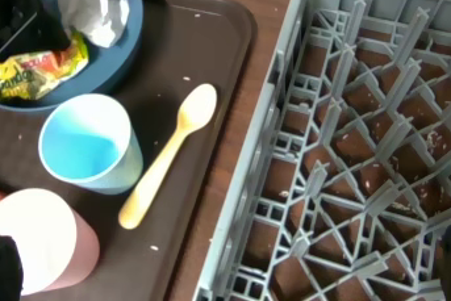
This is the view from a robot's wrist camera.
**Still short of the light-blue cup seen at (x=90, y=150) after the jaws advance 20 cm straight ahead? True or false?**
True

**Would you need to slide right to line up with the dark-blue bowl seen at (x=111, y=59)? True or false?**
False

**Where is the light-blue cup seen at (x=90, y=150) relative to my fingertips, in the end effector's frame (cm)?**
12.3 cm left, 12.1 cm down, 27.0 cm forward

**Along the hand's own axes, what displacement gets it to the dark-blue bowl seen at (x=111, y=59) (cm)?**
12.2 cm left, 6.6 cm down, 37.0 cm forward

